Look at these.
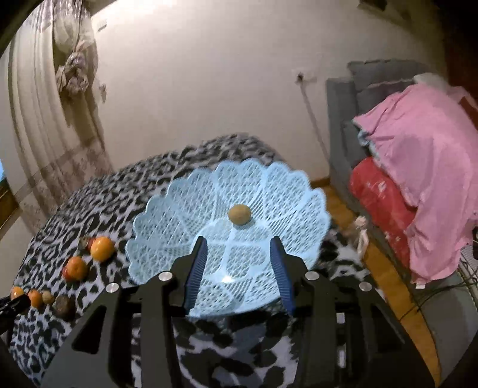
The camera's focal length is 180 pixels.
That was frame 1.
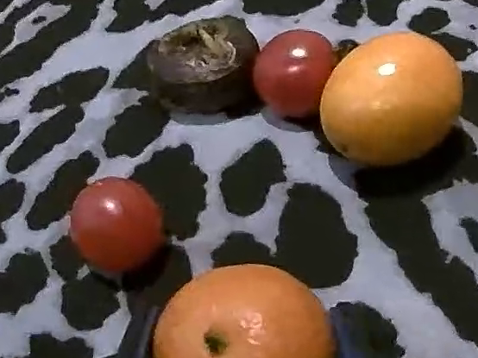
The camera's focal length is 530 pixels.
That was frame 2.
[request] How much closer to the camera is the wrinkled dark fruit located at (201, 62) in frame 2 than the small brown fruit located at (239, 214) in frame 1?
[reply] 0.052 metres
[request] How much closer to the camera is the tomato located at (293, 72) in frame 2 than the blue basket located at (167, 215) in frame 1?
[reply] 0.074 metres
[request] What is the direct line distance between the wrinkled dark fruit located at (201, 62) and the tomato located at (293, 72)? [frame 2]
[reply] 0.033 metres
